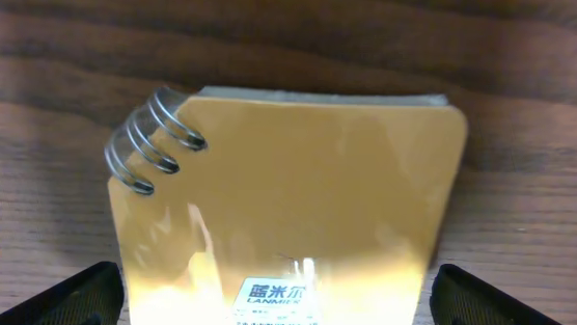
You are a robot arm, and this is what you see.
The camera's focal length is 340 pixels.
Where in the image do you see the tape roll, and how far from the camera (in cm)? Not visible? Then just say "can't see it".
can't see it
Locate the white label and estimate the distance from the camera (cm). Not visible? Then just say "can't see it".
column 274, row 307, 8.7 cm
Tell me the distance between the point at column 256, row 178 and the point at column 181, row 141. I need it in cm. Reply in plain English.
About 1.8 cm, straight-line.
